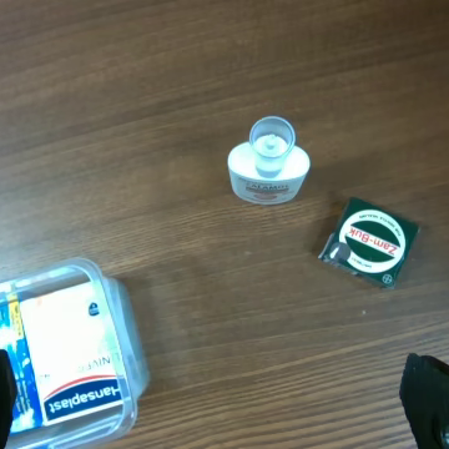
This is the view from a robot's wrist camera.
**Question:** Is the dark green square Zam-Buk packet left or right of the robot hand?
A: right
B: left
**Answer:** A

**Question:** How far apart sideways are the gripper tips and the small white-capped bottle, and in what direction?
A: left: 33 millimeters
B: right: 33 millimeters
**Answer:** B

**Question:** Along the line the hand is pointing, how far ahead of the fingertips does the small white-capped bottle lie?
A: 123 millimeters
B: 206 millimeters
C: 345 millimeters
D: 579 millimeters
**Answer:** B

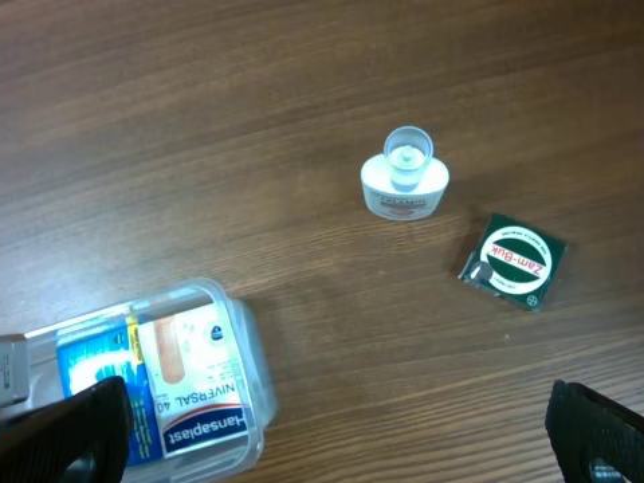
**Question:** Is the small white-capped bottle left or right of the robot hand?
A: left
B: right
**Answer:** B

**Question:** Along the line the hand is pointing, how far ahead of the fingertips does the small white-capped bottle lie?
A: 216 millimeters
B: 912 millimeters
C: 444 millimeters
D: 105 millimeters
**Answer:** A

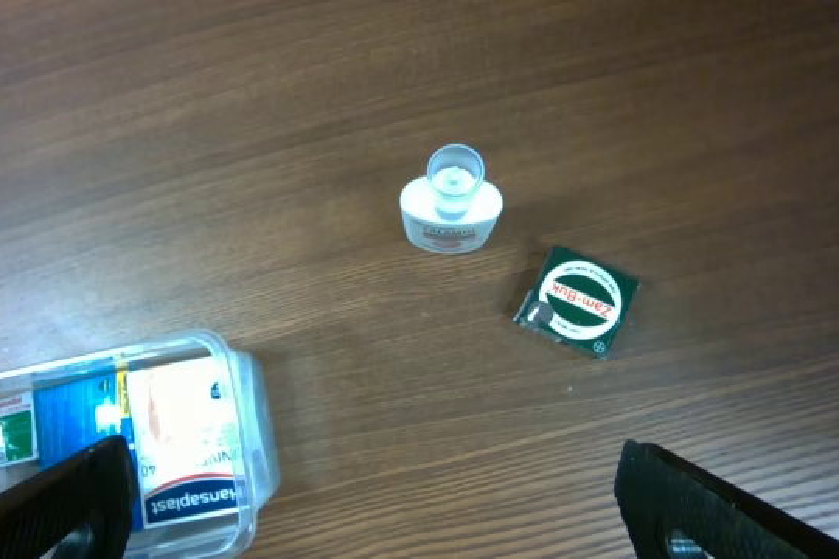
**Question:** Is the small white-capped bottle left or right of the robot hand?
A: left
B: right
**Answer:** B

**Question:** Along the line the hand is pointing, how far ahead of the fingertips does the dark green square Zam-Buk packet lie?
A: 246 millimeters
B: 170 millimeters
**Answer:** A

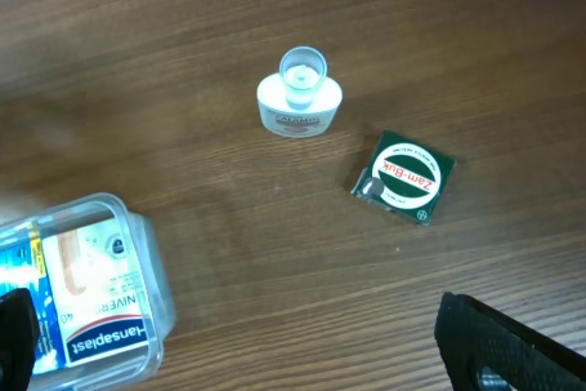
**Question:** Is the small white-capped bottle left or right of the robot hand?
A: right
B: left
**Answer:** A

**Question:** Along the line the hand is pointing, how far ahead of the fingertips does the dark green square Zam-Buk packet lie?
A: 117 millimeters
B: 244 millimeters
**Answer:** B

